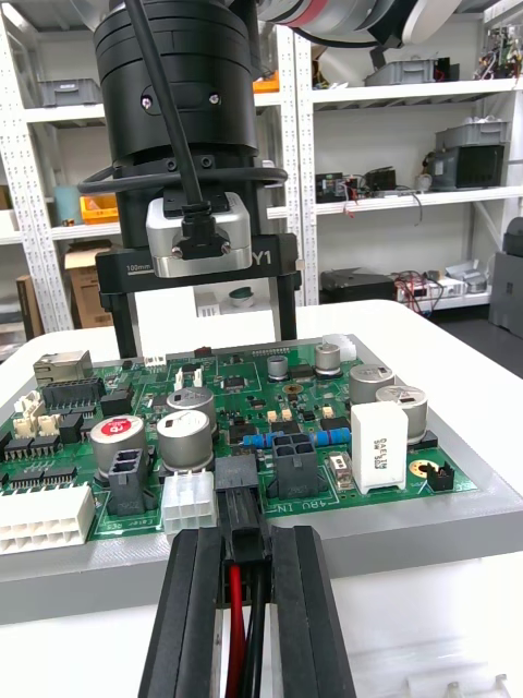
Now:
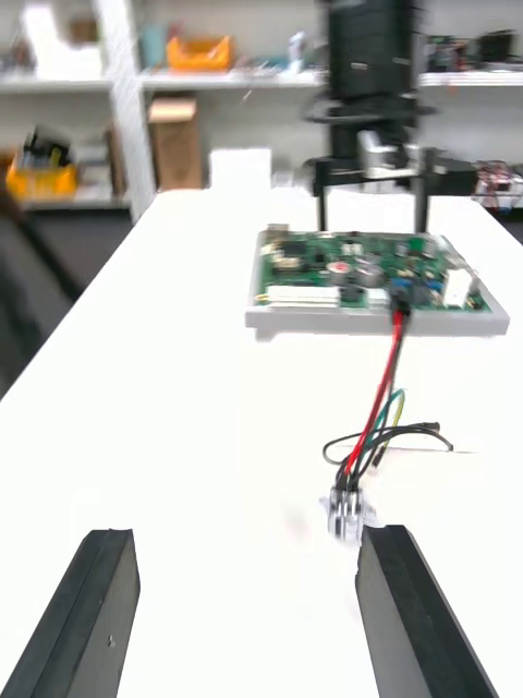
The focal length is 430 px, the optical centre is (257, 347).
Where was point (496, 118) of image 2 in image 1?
[397, 235]
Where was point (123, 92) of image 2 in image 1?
[35, 248]
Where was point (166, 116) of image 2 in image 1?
[79, 266]
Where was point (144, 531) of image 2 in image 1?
out of view
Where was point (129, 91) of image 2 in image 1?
[41, 246]
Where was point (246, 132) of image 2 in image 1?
hidden
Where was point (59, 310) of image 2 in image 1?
out of view
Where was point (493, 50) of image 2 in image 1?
[380, 182]
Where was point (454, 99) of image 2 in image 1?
[357, 224]
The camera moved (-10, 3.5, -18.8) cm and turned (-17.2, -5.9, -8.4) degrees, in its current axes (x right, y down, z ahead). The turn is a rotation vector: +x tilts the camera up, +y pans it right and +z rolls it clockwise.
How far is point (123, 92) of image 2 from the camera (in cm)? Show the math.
Same point in image 1: (35, 248)
Lens distortion: small
Without the rotation = (35, 248) rotated by (17.2, 5.9, 8.4) degrees = (91, 73)
Parallax in x = 91 - 123 = -32 px
Pixels from centre = 91 - 257 = -166 px
Depth = (focal length * move right - pixels from centre * move ahead) / parallax = (430 * (-10) - (-166) * (-18.8)) / (-32) = (-4300 - 3120.8) / (-32) = -7420.8 / (-32) = 231.9 cm
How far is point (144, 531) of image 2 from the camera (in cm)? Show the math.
Same point in image 1: out of view, so can't triangulate
Depth by eye ≈ 34.1 cm
